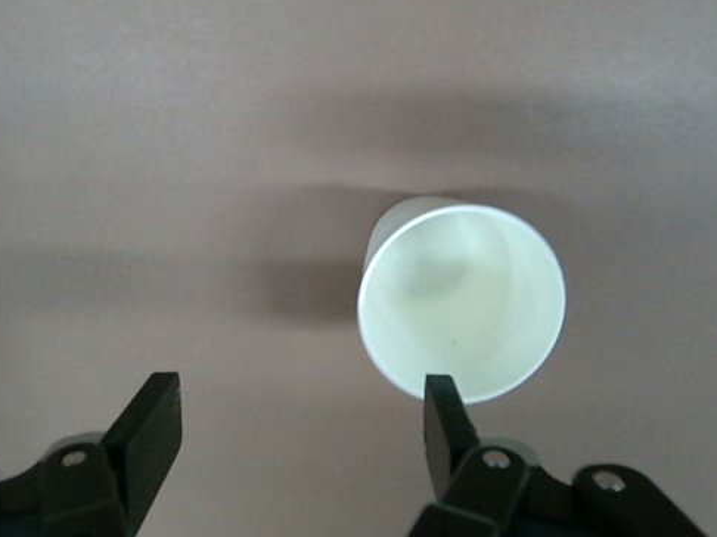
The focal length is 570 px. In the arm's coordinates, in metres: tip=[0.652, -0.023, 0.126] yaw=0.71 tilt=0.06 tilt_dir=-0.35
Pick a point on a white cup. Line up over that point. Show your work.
White cup: pixel (461, 294)
Going straight down, the gripper lands at: (308, 286)
Error right in the image: about 0.076 m
Error up in the image: about -0.003 m
Image right, in the arm's axes = (cos(yaw), sin(yaw)) = (cos(0.71), sin(0.71)) = (0.758, 0.652)
Image up, in the arm's axes = (-sin(yaw), cos(yaw)) = (-0.652, 0.758)
Move = error right * image right + error up * image up = 0.076 * (0.758, 0.652) + (-0.003) * (-0.652, 0.758) = (0.060, 0.047) m
New position = tip + move = (0.652, -0.023) + (0.060, 0.047) = (0.712, 0.024) m
Length of the move = sqrt(0.060^2 + 0.047^2) = 0.076 m
Lined up before the move (within 0.02 m)? 0.076 >= 0.02, so no
